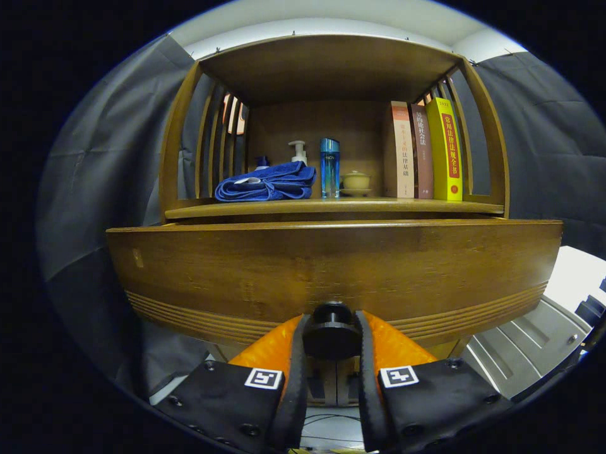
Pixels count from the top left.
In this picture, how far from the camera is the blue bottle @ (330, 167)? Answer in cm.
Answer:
54.2 centimeters
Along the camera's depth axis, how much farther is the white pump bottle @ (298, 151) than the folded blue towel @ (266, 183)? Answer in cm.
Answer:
21.2 centimeters
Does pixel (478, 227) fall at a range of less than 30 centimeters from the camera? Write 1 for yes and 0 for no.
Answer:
1
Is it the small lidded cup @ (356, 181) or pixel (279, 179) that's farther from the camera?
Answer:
The small lidded cup @ (356, 181)
